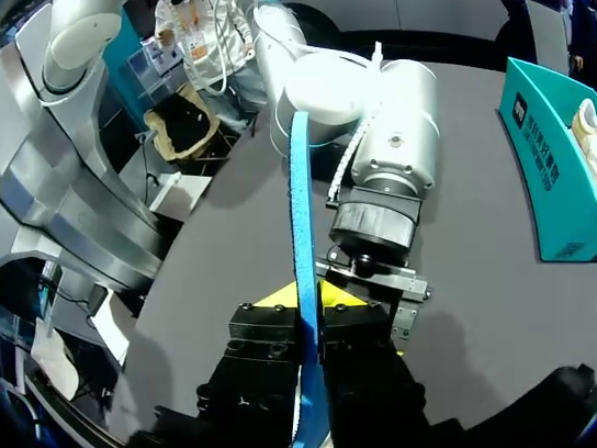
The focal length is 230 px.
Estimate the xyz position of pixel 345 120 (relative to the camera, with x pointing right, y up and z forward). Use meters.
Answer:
(0.053, 0.119, 0.246)

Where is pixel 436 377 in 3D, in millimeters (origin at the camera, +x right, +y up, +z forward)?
(149, -179, 186)

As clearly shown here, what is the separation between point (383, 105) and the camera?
8.89 inches

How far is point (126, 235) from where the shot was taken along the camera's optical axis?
0.548 metres

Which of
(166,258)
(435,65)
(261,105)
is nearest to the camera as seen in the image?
(166,258)

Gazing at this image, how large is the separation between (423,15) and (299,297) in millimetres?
2479

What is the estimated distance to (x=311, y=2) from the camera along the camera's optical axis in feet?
4.942

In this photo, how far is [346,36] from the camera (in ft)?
5.813

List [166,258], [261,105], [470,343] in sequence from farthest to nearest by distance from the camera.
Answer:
[261,105] → [166,258] → [470,343]

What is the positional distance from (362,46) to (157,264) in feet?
8.254

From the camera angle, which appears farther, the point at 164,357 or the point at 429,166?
the point at 164,357

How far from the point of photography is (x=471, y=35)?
114.9 cm

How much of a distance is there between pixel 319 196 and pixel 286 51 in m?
0.243

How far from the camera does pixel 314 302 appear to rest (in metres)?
0.095

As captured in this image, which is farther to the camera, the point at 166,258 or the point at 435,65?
the point at 435,65

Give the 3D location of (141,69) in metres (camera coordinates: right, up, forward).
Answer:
(-1.393, 1.259, 1.323)

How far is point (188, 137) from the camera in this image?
1.643 meters

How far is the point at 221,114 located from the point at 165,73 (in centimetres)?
113.7

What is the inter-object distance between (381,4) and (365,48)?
0.550 meters

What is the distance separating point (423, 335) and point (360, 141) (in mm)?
238

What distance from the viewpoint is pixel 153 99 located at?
1513 millimetres

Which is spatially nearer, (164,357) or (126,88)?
(164,357)

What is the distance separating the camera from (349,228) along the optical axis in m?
0.167
